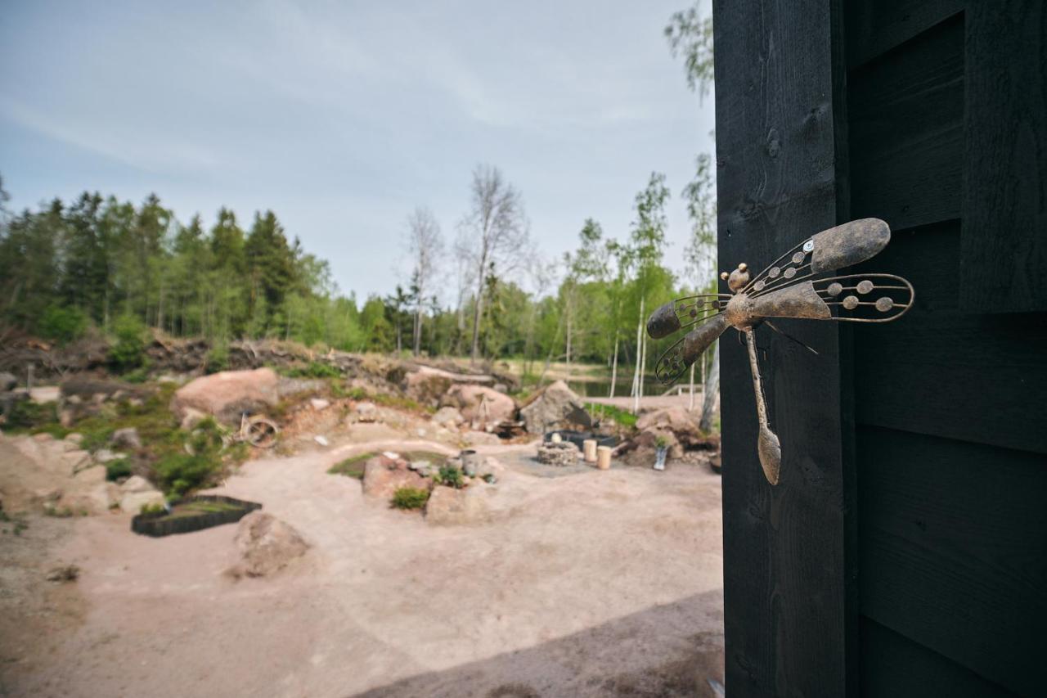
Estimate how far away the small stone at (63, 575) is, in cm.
447.3
